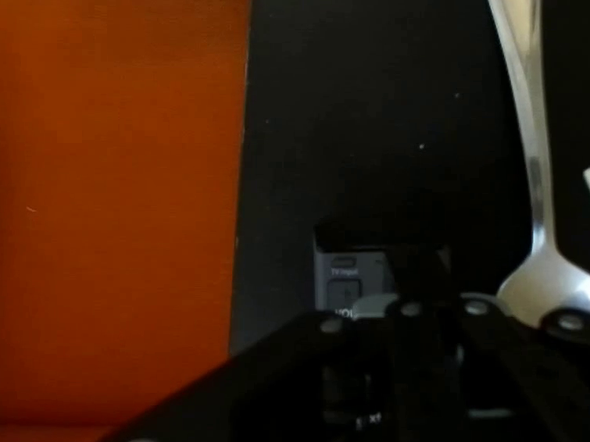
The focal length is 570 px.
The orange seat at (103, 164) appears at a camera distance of 66.7 cm.
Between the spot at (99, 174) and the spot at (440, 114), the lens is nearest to the spot at (440, 114).
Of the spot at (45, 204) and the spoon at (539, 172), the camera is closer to the spoon at (539, 172).
